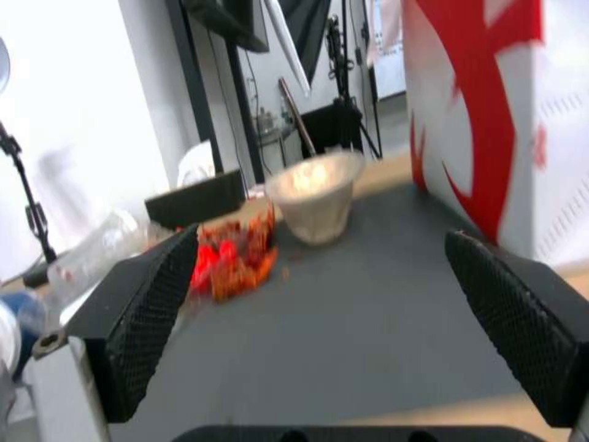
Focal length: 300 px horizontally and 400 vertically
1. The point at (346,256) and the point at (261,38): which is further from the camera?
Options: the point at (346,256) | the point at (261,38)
the point at (261,38)
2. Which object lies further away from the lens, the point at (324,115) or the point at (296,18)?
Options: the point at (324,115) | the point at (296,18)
the point at (324,115)
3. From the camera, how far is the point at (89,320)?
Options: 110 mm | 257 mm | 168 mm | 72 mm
72 mm
